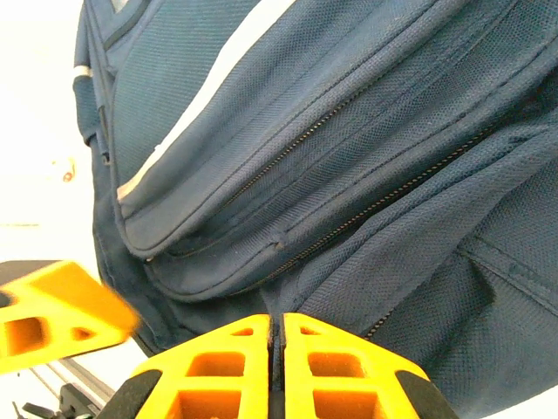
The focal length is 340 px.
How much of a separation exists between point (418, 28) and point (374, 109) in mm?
24

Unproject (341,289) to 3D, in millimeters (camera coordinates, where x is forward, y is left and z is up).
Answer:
(97, -17, -23)

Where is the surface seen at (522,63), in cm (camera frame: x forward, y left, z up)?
(9.3, -6.7, 4.0)

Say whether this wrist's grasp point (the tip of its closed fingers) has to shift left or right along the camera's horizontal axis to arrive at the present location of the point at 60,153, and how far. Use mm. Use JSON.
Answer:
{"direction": "left", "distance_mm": 319}

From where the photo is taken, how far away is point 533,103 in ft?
0.31

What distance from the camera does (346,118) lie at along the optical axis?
107mm

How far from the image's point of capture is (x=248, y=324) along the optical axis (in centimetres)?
8.3

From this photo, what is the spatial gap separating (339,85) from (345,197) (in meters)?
0.04

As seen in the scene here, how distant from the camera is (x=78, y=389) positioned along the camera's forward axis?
1.326 feet

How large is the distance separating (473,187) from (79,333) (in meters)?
0.13

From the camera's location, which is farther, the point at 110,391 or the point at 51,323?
the point at 110,391

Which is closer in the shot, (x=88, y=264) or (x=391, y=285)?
(x=391, y=285)

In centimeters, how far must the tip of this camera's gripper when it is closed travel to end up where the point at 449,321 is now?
6.0

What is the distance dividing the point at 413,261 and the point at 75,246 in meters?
0.46

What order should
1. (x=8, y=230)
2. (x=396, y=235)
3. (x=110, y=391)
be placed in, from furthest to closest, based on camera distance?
(x=8, y=230) > (x=110, y=391) > (x=396, y=235)

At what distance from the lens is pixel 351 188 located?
0.11 m

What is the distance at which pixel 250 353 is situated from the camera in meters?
0.07

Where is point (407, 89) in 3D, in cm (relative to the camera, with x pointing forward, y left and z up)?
(10.1, -3.8, 3.5)

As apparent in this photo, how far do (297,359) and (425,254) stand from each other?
2.05 inches

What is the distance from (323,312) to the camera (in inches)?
3.85

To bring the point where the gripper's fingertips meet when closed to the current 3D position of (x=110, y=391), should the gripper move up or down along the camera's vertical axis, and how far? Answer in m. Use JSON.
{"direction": "down", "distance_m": 0.162}

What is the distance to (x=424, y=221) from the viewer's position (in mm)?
94

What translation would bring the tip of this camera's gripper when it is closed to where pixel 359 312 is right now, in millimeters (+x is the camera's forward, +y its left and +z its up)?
(5, -22, 6)

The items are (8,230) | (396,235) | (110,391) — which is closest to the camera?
(396,235)

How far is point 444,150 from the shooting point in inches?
3.94

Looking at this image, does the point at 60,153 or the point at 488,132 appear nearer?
the point at 488,132
